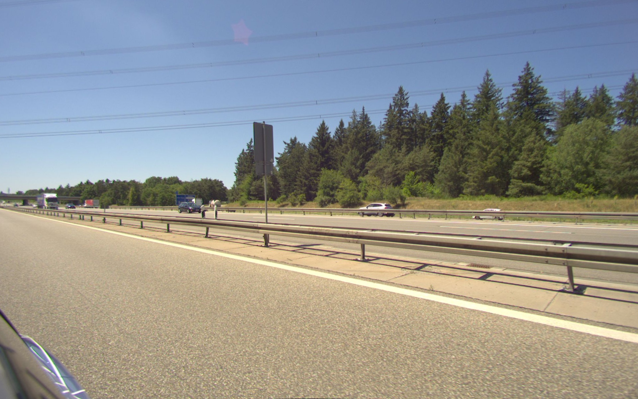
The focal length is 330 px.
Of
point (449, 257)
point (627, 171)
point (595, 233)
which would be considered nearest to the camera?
point (449, 257)

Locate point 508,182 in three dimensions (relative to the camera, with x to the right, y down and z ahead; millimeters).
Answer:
(41462, -3318, 70822)

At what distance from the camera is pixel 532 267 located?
23.7ft

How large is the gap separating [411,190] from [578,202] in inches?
1351

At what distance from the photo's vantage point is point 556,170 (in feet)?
195

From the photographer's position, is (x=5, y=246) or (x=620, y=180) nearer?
(x=5, y=246)

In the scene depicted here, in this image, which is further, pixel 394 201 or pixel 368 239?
pixel 394 201

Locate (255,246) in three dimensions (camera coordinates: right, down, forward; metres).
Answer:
(-1.92, 1.55, 10.93)

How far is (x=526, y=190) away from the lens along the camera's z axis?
6310 cm

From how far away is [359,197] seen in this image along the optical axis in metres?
74.8

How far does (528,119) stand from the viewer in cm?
7960

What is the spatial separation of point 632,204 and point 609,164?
14.4 metres

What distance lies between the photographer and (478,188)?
6993cm

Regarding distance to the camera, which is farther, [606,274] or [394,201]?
[394,201]

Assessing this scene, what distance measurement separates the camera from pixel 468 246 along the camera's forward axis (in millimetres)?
6139

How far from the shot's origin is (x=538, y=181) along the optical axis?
6338cm

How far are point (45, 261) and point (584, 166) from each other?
232ft

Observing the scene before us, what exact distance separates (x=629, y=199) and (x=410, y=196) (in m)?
36.7

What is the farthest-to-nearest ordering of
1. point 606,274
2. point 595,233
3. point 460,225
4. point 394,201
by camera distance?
point 394,201, point 460,225, point 595,233, point 606,274

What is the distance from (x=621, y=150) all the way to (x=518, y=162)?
15010mm

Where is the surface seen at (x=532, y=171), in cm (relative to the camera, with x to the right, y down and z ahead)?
(4161, -493, 6322)

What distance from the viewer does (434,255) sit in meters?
8.83

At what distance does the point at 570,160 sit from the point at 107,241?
68422 mm
